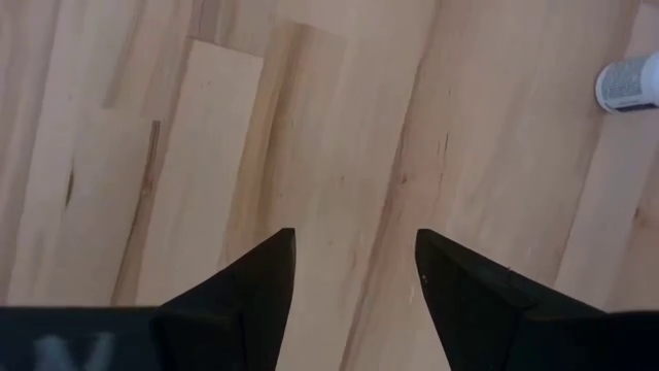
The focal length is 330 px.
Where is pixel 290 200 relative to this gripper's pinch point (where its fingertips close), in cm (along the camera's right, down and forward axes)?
(-3.5, -1.2, 9.8)

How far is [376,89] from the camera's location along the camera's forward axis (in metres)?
0.207

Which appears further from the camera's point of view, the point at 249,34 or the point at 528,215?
the point at 528,215

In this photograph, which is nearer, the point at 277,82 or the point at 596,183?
the point at 277,82

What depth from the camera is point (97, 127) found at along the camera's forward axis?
0.190m

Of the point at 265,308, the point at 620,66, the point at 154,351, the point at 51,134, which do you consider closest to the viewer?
the point at 154,351

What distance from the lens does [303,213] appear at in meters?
0.209

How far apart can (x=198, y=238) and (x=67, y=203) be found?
0.076 m

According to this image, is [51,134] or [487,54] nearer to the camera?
[51,134]

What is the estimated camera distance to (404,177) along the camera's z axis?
21.5 cm

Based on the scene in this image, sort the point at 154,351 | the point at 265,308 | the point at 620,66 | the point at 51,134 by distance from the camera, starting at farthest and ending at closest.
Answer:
the point at 620,66, the point at 51,134, the point at 265,308, the point at 154,351

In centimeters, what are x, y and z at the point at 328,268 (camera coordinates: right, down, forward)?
(-0.2, 5.1, 21.5)

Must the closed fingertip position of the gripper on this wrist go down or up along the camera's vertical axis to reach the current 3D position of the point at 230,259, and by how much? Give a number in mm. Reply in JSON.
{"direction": "down", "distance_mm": 24}

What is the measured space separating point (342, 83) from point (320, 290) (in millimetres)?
131

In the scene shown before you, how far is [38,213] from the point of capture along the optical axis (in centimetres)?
19.0

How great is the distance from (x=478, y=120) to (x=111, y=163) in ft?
0.746

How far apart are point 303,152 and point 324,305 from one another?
10.0cm

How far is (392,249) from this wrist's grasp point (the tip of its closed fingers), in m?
0.116

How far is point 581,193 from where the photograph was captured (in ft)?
0.762

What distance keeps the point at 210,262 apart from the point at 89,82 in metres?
0.124

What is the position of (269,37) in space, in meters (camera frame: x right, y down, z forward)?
(-0.037, -0.089, 0.197)

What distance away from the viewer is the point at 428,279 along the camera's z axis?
9.6 cm

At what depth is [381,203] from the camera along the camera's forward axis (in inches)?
8.46

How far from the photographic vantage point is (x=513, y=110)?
220mm

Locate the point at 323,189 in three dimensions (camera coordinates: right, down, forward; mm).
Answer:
(-5, 0, 209)

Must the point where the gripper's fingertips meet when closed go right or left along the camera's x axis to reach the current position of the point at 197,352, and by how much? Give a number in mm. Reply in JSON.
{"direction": "left", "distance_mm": 27}

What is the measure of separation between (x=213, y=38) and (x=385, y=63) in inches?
4.07
